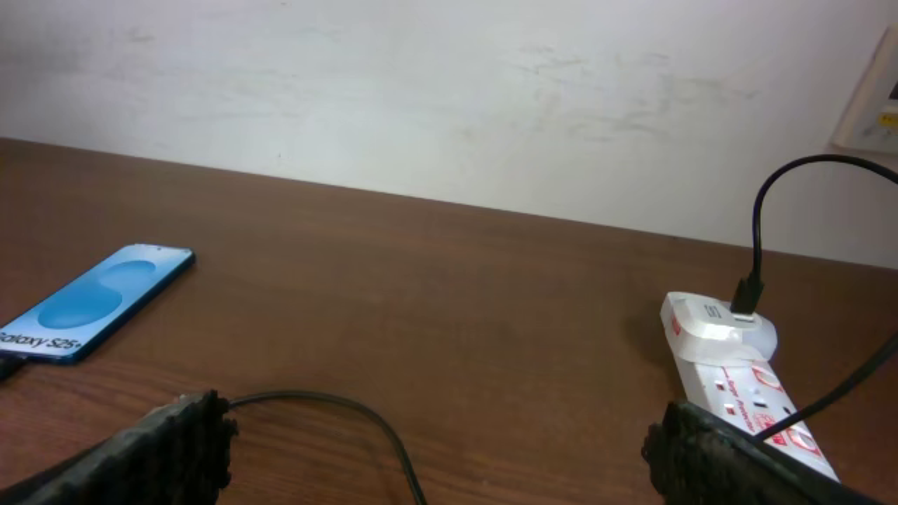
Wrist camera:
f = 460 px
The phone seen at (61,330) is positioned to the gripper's left.
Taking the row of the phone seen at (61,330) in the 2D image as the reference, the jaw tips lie below it.
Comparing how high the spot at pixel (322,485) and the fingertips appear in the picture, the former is lower.
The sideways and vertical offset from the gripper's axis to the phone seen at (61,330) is 11.4 inches left and 4.9 inches down.
